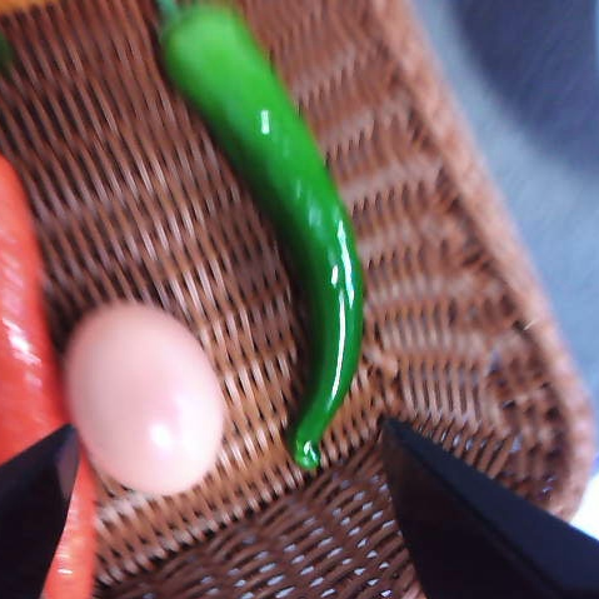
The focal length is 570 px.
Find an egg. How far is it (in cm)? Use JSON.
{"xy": [145, 405], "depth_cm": 16.7}
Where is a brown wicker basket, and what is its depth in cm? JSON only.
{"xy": [145, 218], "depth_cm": 20.6}
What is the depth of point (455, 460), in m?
0.105
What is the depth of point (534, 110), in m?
0.263
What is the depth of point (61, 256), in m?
0.196
